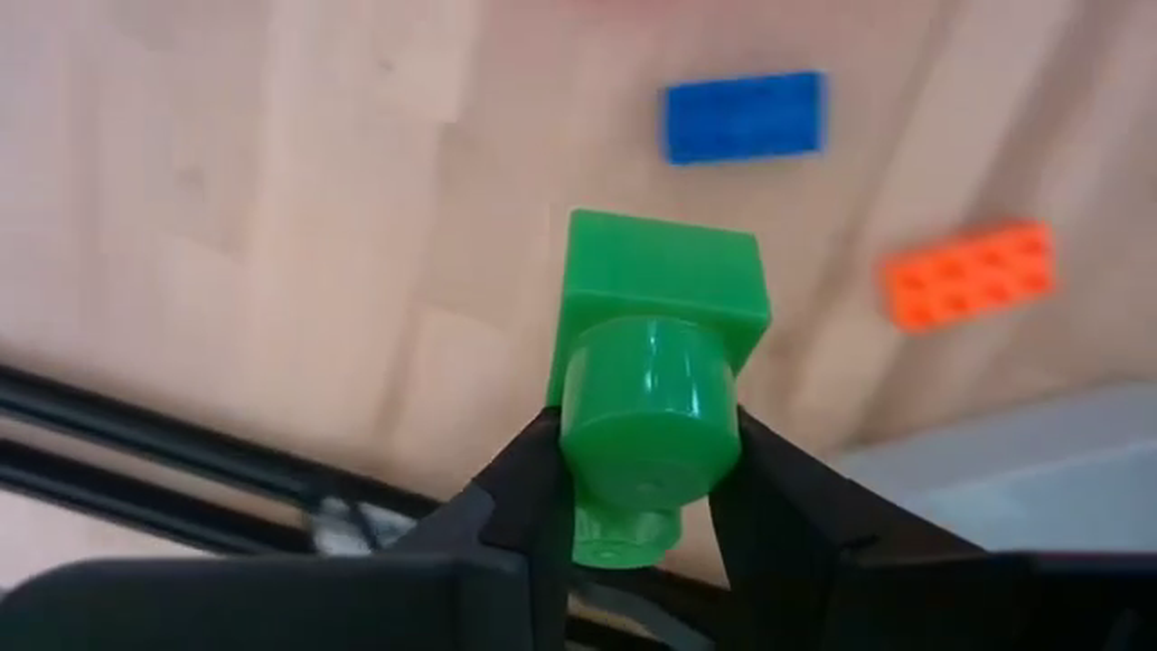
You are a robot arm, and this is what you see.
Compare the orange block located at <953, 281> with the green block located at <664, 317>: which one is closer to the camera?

the green block

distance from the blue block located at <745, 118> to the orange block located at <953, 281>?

about 11.9 centimetres

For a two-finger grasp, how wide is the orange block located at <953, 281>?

about 3.4 centimetres

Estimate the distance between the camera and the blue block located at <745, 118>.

about 24.5 centimetres

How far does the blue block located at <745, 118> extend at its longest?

about 6.7 centimetres

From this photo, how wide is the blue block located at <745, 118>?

about 3.3 centimetres

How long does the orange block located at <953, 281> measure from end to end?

about 7.6 centimetres

